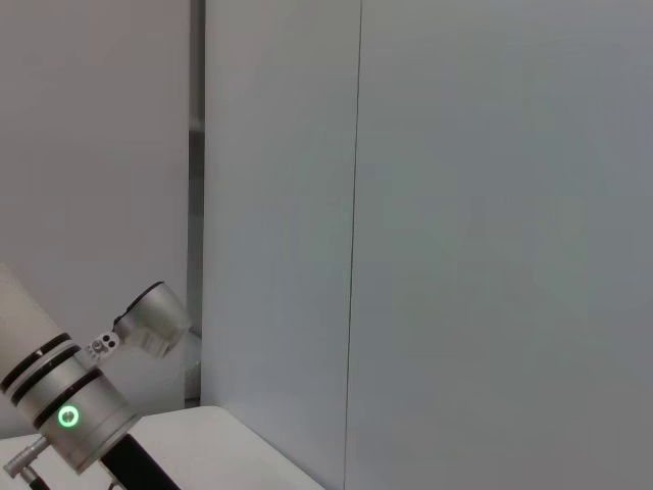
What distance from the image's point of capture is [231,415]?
87.4 centimetres

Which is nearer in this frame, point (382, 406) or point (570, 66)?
point (570, 66)

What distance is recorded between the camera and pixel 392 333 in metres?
0.574

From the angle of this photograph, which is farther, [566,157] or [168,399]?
[168,399]

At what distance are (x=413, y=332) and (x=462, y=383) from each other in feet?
0.218

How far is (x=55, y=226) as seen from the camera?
80.9cm

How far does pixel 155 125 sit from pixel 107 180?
10.4cm

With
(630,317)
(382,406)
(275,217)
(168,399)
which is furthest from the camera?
(168,399)

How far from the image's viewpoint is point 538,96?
0.437m

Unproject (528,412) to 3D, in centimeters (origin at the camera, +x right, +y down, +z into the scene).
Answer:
(14.2, 12.1, 45.3)

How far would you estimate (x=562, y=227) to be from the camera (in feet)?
1.392

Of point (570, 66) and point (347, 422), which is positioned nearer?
point (570, 66)

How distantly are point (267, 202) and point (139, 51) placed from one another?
29.8 centimetres

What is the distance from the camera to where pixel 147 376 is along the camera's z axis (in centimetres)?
90.4

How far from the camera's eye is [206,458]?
2.414 ft

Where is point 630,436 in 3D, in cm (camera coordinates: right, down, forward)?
(18.6, 11.9, 39.1)

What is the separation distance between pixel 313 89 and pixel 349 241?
0.175 metres

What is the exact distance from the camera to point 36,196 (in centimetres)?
79.1

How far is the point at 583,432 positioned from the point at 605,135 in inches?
7.73

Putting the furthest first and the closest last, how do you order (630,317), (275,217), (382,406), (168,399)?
(168,399) > (275,217) > (382,406) > (630,317)

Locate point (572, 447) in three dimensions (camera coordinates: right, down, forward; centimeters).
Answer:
(16.3, 13.7, 42.4)

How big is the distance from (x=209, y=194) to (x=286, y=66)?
26.5cm

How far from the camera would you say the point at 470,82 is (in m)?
0.487
